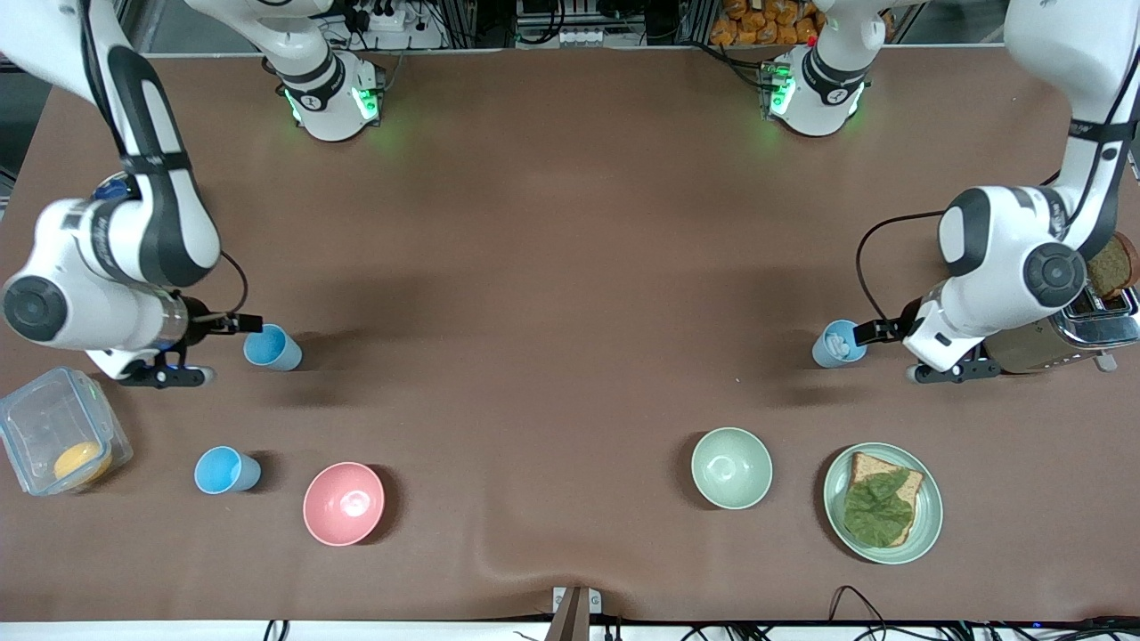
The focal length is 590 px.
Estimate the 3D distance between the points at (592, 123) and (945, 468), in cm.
94.7
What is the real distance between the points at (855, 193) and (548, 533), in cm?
90.7
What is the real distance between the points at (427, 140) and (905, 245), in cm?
101.5
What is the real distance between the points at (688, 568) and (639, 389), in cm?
30.9
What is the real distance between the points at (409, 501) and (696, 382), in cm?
55.2
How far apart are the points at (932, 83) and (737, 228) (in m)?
0.597
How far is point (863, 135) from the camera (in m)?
1.247
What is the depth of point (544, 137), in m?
1.257
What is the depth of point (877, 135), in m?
1.251
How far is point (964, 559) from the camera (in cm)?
96.3
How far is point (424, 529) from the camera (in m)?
1.004
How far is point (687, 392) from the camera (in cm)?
107.1
